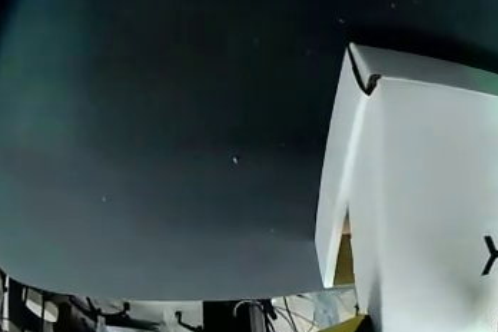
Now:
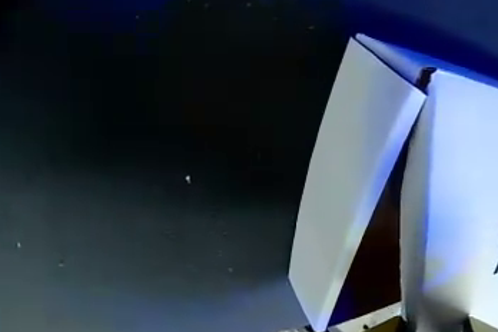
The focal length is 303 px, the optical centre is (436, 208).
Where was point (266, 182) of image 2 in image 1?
[298, 157]
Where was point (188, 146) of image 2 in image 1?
[233, 128]
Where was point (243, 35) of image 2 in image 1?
[263, 50]
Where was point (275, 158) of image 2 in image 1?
[302, 138]
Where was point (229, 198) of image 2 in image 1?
[268, 167]
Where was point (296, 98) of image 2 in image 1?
[313, 93]
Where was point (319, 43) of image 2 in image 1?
[324, 51]
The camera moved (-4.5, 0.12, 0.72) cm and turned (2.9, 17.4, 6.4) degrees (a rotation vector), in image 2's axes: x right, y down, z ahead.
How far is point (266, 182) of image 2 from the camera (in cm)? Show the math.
Match in image 1: (298, 157)
Lens distortion: too large to triangulate
Depth ~ 11.0 cm
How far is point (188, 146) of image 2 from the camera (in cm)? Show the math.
Match in image 1: (233, 128)
Lens distortion: too large to triangulate
Depth ~ 7.6 cm
